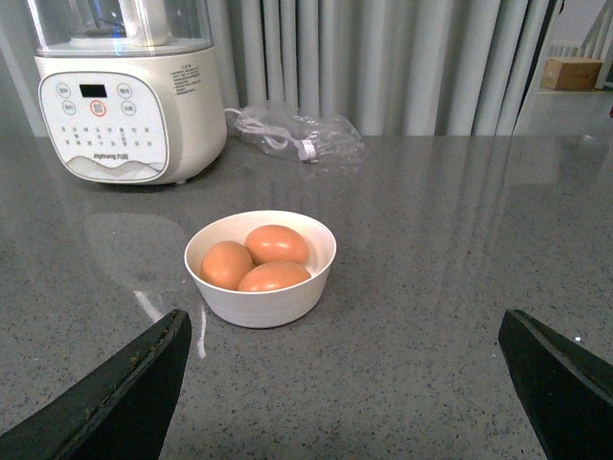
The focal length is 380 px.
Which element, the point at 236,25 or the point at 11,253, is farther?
the point at 236,25

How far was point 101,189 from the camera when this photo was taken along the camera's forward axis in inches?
20.46

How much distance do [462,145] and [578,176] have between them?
0.611 feet

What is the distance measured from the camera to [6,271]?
358 millimetres

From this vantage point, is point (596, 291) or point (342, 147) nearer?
point (596, 291)

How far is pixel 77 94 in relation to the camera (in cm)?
42.9

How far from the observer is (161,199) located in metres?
0.487

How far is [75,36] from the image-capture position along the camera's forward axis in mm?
472

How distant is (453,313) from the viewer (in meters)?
0.300

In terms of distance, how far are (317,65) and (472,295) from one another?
49.7 centimetres

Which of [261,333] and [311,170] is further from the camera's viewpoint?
[311,170]

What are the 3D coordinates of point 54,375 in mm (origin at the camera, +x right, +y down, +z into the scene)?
(-170, 94, 253)

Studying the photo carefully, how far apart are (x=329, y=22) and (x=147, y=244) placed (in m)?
0.466

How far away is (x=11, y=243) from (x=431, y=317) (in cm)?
42.8

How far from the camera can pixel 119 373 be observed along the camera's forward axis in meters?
0.072

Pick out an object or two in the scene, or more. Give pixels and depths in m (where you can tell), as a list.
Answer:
- rearmost egg [277, 243]: 0.318 m
- bowl [263, 310]: 0.267 m
- crumpled clear bag [298, 135]

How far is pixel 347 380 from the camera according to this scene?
0.811 ft

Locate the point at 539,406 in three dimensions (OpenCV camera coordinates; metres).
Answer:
(0.053, 0.039, 0.086)
